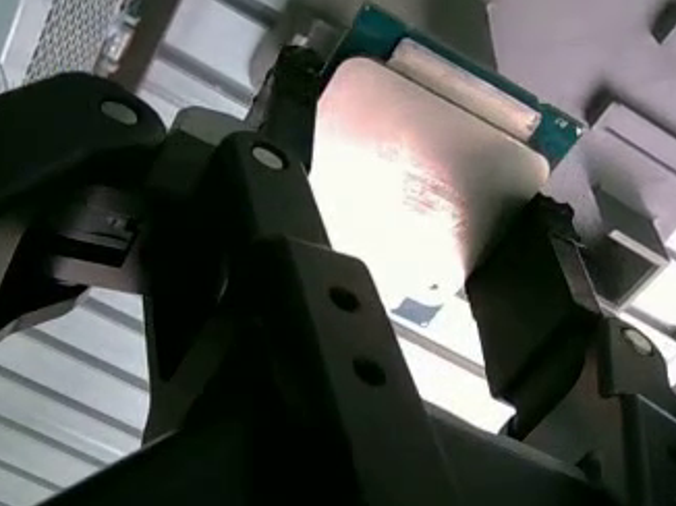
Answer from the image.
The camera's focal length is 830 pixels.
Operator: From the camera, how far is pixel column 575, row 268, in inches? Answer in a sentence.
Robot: The distance between the lens and pixel column 575, row 268 is 5.3 inches.
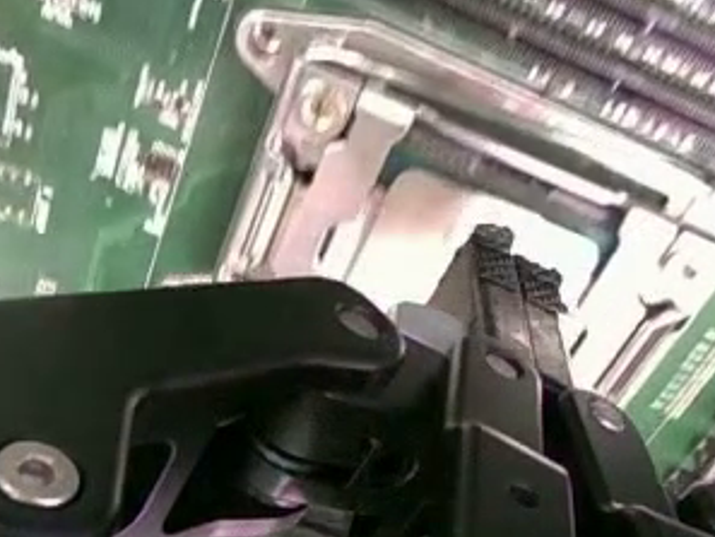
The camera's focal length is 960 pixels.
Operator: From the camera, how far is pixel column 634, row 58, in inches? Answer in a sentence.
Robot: The distance between the lens and pixel column 634, row 58 is 5.9 inches.
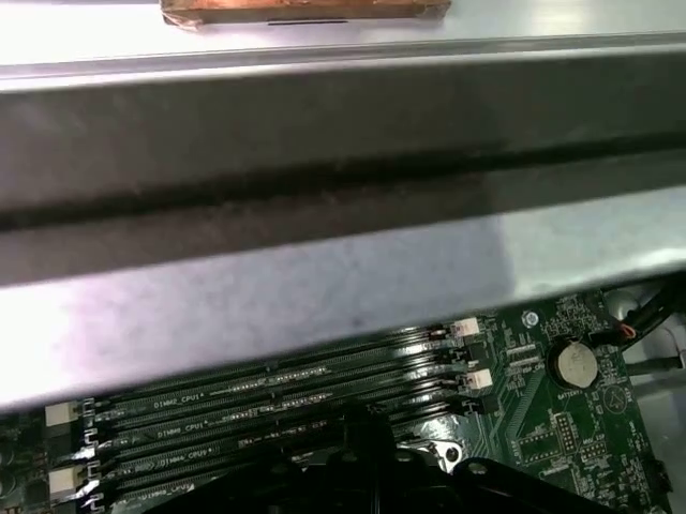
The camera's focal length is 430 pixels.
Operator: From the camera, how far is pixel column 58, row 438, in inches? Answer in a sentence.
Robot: The distance between the lens and pixel column 58, row 438 is 5.3 inches.
